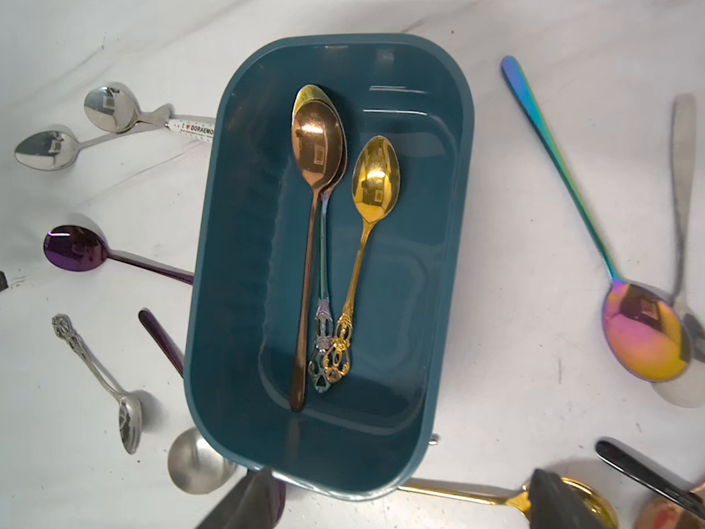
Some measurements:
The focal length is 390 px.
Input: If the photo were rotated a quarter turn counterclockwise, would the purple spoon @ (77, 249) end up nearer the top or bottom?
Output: bottom
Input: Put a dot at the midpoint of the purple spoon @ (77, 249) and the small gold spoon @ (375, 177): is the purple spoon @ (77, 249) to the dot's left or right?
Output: left
